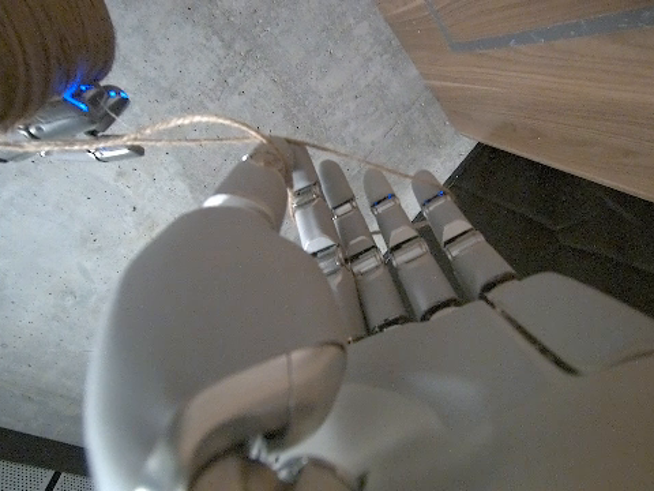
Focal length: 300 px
(1) Compute the depth difference, the spot at <66, 334> minus the spot at <300, 102>. Report lengths in inches. Just the number.
Solution: 7
(2) The spot at <448, 32> or the spot at <2, 213>, farther from camera?
Solution: spot at <2, 213>
(3) Estimate the camera's range to the spot at <504, 161>. Report lengths in inches. Just the number.
Solution: 27
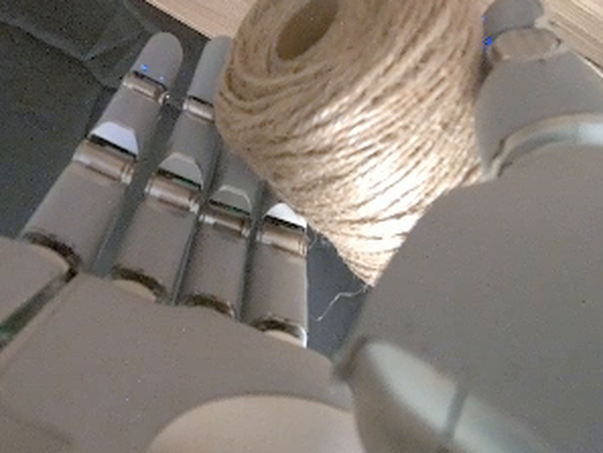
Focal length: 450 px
(4) Estimate the camera's range to the spot at <333, 321>. Report lengths in inches. Just the number.
Solution: 23
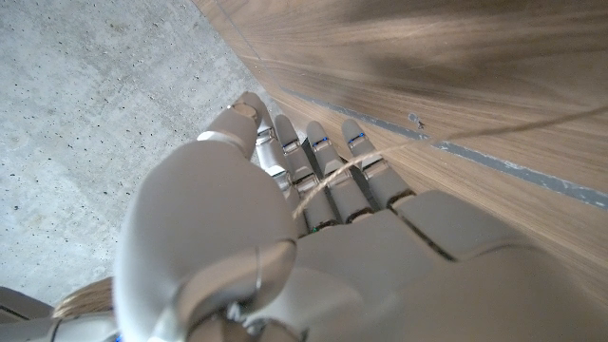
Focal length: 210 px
(5) Estimate the camera's range to the spot at <75, 117>. Report lengths in inches. Just the number.
Solution: 23
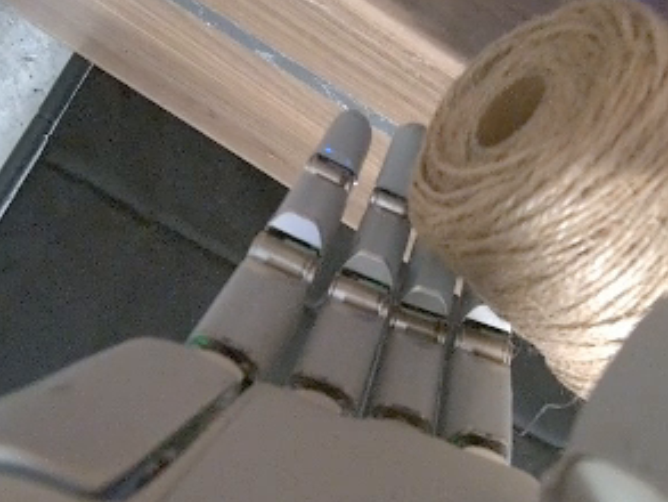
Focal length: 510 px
(6) Estimate the camera's range to the spot at <229, 142>. Report lengths in inches. Just the number.
Solution: 22
